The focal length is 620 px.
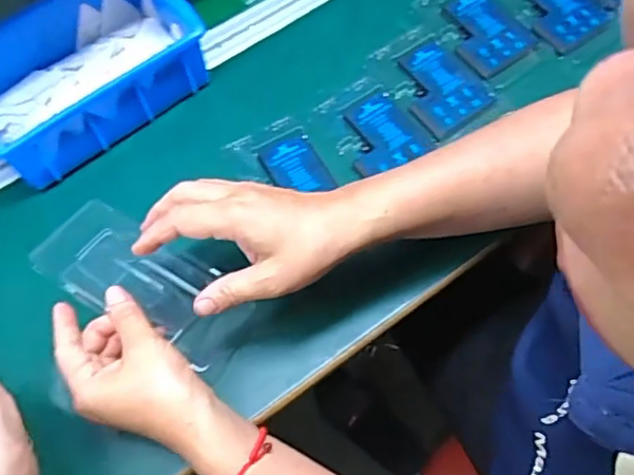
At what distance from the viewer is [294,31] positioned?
610mm

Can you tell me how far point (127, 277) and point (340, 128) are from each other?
8.68 inches

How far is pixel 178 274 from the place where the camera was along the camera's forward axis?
1.618 ft

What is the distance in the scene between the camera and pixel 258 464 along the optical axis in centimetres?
39.9

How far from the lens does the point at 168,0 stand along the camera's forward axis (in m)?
0.563

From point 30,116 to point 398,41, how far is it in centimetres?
33.7

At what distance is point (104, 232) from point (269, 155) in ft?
0.495

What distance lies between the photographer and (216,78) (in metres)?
0.589

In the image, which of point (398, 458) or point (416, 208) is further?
point (398, 458)

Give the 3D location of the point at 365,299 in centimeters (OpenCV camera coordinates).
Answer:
(3.9, 5.0, 49.8)

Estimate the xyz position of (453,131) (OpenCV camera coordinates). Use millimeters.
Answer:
(118, -92, 541)

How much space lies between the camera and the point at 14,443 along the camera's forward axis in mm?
360

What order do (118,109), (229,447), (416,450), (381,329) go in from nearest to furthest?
1. (229,447)
2. (381,329)
3. (118,109)
4. (416,450)

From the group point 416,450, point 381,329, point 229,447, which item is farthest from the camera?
point 416,450

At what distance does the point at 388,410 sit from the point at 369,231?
74.0cm

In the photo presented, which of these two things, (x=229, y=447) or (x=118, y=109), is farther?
(x=118, y=109)

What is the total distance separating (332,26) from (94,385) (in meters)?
0.390

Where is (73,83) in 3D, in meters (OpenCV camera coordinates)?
(-0.219, -0.138, 0.571)

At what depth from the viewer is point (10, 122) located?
0.557 metres

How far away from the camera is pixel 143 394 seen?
1.297ft

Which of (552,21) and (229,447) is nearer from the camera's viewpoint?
(229,447)

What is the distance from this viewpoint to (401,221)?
0.411 m

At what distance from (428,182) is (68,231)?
0.903 ft
